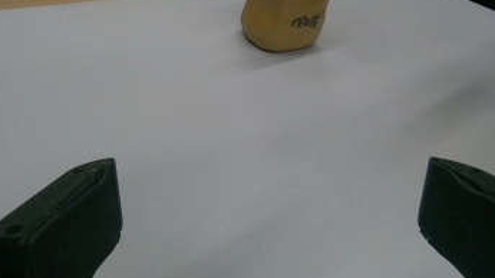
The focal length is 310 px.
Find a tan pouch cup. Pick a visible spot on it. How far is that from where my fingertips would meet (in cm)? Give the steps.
Where the fingertips would meet: at (263, 171), depth ≈ 11.4 cm
Tan pouch cup: at (286, 3), depth ≈ 27.9 cm
Ahead = object depth − fingertip depth = 27.9 − 11.4 = 16.5 cm
Right of the fingertips ≈ 3.5 cm
Down from the fingertips ≈ -14.0 cm
Straight-line distance = √(ahead² + right² + down²) = √(16.5² + 3.5² + (-14.0)²) = 21.9 cm
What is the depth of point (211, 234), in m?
0.17
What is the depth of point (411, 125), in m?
0.26
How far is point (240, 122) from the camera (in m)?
0.23
